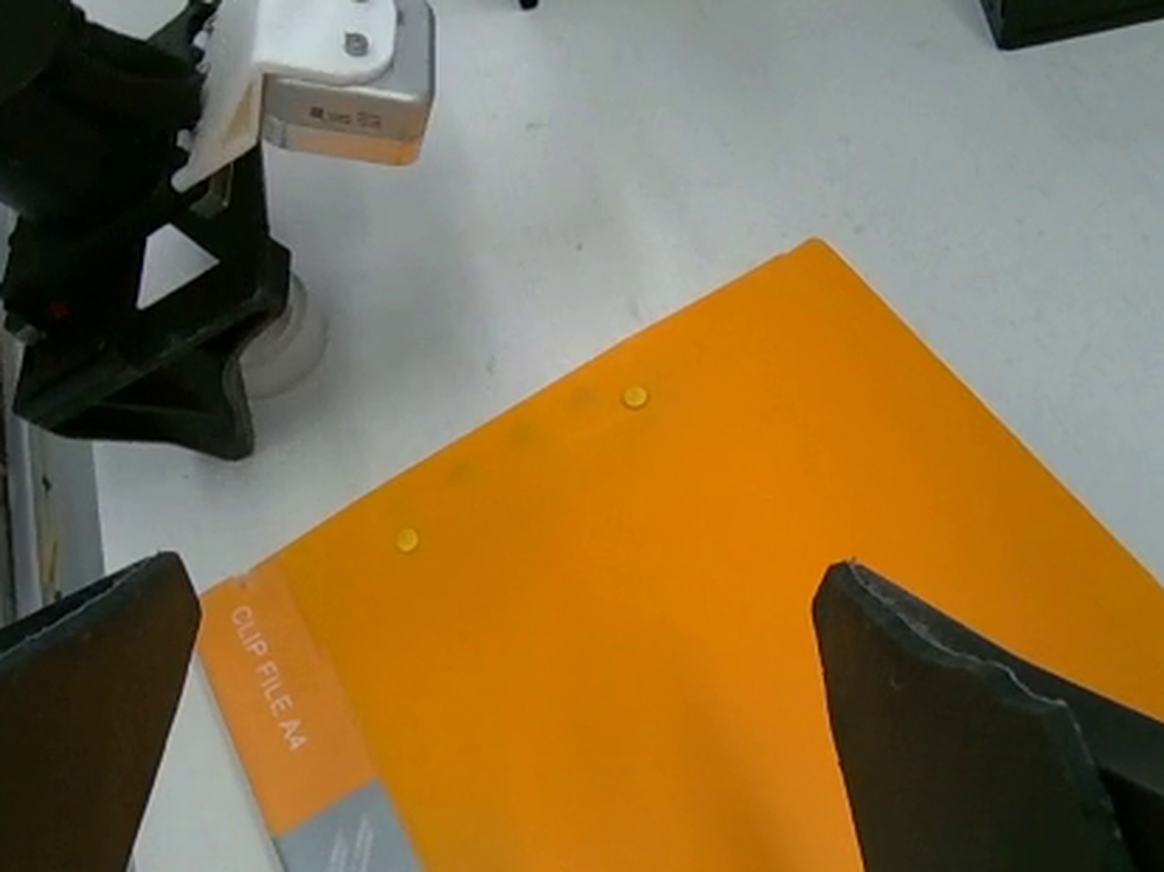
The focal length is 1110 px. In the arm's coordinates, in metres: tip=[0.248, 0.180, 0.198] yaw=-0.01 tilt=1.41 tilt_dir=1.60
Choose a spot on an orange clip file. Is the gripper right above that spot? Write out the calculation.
Orange clip file: pixel (580, 859)
Where the gripper would land: (659, 842)
Gap right in the picture ≈ -0.021 m
Gap up in the picture ≈ -0.003 m
Picture right, in the arm's axes = (cos(yaw), sin(yaw)) = (cos(-0.01), sin(-0.01)) = (1.000, -0.010)
Picture up, in the arm's axes = (-sin(yaw), cos(yaw)) = (0.010, 1.000)
Move = gap right * picture right + gap up * picture up = -0.021 * (1.000, -0.010) + (-0.003) * (0.010, 1.000) = (-0.021, -0.003) m
Goal = tip + move = (0.248, 0.180) + (-0.021, -0.003) = (0.227, 0.177) m
Length of the move = sqrt((-0.021)^2 + (-0.003)^2) = 0.021 m
Lined up (within 0.02 m)? 0.021 >= 0.02, so no
